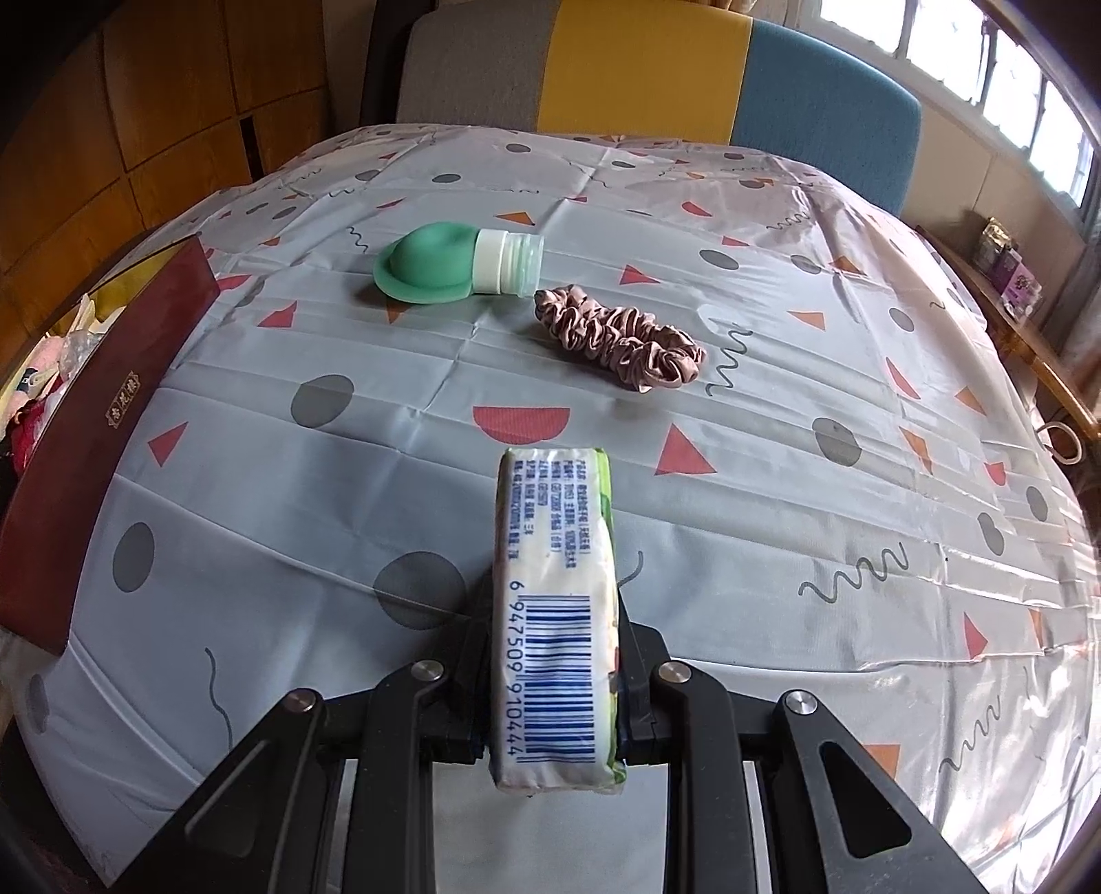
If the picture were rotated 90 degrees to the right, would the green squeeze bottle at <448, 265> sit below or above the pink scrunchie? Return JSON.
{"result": "above"}
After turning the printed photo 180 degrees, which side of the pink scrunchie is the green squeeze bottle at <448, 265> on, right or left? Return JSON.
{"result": "right"}
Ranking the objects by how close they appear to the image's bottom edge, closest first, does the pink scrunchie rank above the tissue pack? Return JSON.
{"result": "no"}
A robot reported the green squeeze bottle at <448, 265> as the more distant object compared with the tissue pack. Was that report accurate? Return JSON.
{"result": "yes"}
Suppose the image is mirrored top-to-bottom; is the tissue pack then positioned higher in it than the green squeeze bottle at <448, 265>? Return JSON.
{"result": "yes"}
